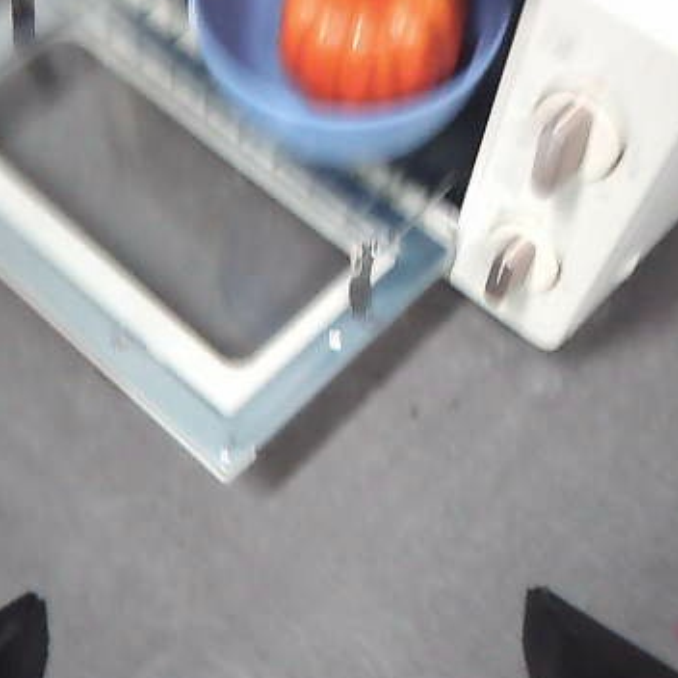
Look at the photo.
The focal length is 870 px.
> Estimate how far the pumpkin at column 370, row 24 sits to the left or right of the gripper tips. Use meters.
Right by 0.035m.
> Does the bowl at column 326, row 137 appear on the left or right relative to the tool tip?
Right.
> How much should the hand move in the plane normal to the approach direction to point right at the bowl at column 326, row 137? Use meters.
Right by 0.017m / up by 0.047m.
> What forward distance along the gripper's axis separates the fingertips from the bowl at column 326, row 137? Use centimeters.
27.6cm.
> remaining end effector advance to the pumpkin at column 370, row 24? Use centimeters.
28.4cm.
